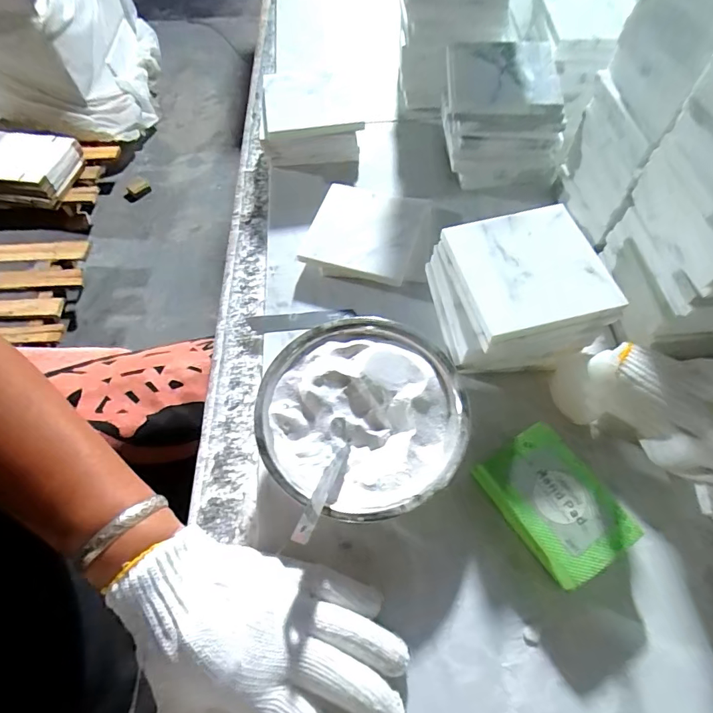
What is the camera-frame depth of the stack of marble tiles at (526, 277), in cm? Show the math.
Edge pixels: (442, 338), (623, 294)
Real size parallel to the image plane ≈ 14.4 cm
Size in pixels = √((623 − 442)² + (338 − 294)²) = 186 px
Focal length ≈ 440 px
Depth = focal length × real size / size in pixels = 440 × 14.4 / 186 = 34.1 cm
